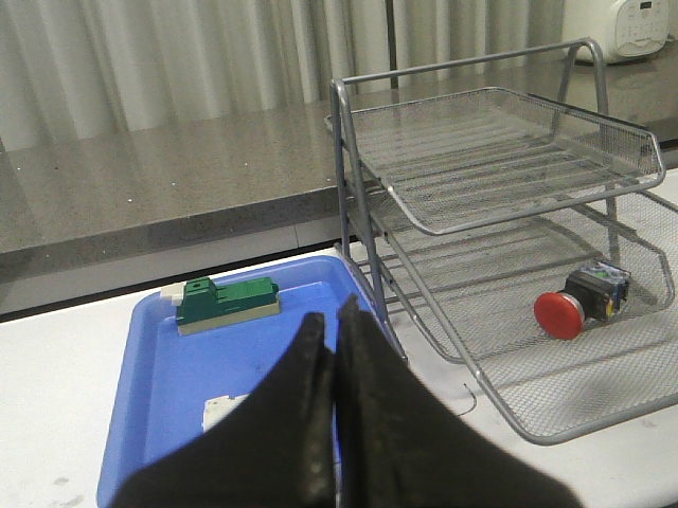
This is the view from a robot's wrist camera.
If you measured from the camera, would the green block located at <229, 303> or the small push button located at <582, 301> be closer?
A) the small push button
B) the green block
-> A) the small push button
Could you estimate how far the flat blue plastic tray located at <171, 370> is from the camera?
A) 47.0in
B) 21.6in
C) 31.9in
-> B) 21.6in
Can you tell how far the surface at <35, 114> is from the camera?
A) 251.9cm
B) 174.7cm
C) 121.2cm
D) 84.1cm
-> C) 121.2cm
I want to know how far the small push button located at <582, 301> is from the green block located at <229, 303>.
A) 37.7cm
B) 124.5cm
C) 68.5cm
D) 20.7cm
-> A) 37.7cm
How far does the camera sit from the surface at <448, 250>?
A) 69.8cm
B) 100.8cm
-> A) 69.8cm
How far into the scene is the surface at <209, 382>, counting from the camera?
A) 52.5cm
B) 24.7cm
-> A) 52.5cm
